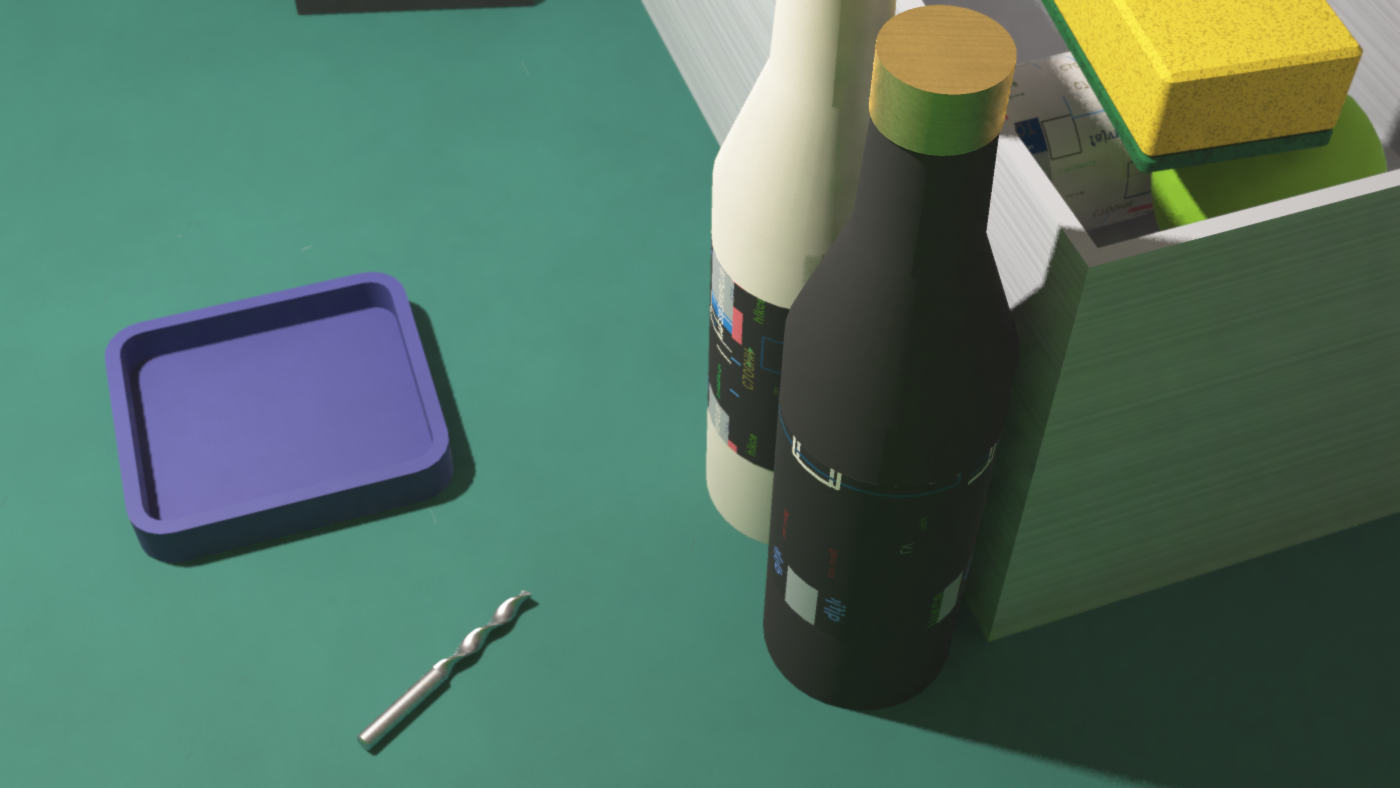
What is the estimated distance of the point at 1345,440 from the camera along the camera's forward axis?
20.31 inches

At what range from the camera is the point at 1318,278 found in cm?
44.2

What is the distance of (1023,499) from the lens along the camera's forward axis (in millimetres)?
477

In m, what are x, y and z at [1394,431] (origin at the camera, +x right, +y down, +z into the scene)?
(0.215, 0.012, 0.523)

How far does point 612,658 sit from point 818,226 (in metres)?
0.163

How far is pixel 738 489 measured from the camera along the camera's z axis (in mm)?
543

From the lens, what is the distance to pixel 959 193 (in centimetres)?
37.3

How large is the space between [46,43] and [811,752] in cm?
45.6

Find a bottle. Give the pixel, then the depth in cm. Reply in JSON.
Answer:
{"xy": [895, 380], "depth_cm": 40.5}

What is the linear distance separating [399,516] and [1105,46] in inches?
10.78

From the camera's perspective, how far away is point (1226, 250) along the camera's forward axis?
16.45 inches

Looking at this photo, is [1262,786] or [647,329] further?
[647,329]

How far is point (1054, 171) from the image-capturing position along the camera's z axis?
1.954 feet

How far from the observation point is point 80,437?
58.2cm

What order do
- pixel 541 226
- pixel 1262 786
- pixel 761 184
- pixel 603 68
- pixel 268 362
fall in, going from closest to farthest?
pixel 761 184, pixel 1262 786, pixel 268 362, pixel 541 226, pixel 603 68

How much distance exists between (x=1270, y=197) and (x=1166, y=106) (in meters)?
0.062

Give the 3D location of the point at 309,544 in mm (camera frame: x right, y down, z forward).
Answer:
(-129, 50, 555)
